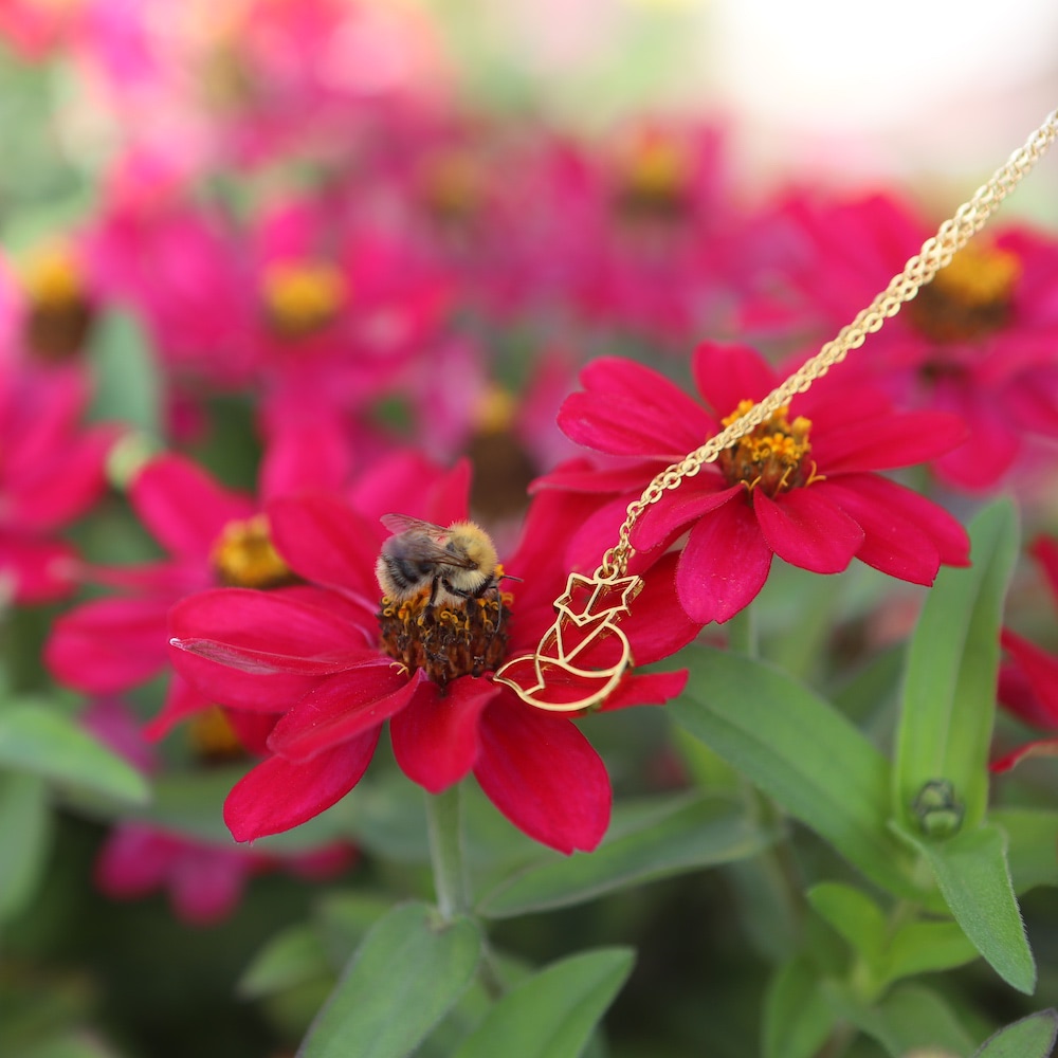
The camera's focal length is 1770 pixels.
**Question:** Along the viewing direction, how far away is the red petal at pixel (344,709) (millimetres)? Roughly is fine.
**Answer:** Estimated at 169 mm.

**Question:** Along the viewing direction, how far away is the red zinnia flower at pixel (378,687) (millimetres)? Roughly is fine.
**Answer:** Estimated at 175 mm.

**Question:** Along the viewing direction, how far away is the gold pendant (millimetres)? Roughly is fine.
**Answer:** Estimated at 176 mm.

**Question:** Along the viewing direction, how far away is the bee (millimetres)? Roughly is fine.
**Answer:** Estimated at 173 mm.

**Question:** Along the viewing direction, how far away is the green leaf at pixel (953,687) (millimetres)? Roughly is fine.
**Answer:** Estimated at 192 mm.

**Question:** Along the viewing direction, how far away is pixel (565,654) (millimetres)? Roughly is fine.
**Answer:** Estimated at 176 mm.

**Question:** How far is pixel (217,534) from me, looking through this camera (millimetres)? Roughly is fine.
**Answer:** That's 242 mm.

